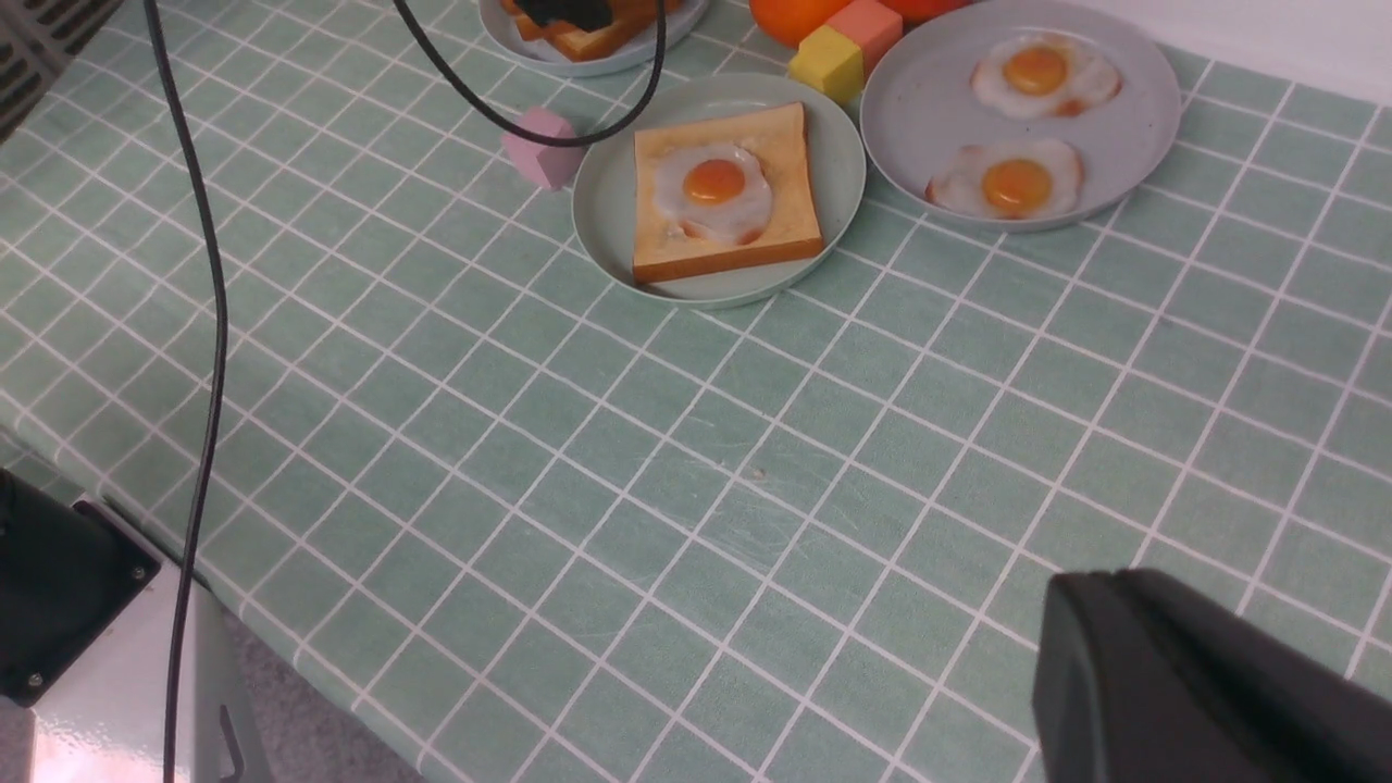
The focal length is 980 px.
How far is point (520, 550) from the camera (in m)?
0.534
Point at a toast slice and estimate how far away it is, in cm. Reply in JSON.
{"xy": [674, 257], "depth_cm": 59.0}
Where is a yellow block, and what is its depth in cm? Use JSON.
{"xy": [829, 61], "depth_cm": 62.7}
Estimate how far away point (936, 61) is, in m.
0.648
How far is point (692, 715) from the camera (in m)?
0.471
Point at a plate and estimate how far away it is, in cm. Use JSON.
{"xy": [732, 94], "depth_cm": 66.3}
